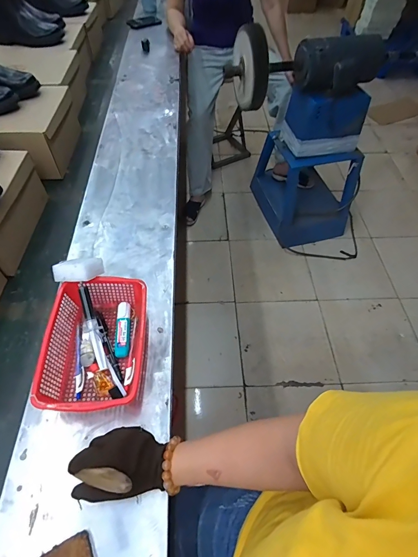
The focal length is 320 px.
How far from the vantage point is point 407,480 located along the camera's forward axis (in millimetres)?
178

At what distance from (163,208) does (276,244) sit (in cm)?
107.1

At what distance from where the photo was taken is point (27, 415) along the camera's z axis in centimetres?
49.5

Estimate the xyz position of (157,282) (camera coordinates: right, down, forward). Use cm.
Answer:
(-10.7, 0.8, 65.6)

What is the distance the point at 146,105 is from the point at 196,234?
0.794 metres

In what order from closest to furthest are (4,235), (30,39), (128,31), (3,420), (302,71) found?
(3,420), (4,235), (30,39), (302,71), (128,31)

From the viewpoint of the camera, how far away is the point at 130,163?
0.882 meters

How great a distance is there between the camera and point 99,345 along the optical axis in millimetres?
533

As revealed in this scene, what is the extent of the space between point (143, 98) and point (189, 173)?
750mm

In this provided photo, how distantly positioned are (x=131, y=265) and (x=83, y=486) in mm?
397

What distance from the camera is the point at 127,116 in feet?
3.309

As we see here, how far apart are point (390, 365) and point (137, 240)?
47.91 inches

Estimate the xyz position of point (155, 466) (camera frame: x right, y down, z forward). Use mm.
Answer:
(-70, 247, 414)

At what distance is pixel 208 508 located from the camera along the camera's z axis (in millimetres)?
508

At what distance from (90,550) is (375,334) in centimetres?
136.3

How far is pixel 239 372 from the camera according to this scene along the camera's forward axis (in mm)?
1326

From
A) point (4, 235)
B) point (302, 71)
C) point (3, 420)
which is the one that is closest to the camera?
point (3, 420)

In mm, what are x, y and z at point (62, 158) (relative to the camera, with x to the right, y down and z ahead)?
(-395, -323, 853)

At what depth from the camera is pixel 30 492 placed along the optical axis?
44.0 centimetres

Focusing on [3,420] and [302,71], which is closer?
[3,420]

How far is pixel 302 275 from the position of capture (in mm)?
1645

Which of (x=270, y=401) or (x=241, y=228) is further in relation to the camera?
(x=241, y=228)

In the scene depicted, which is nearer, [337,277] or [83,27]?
[83,27]
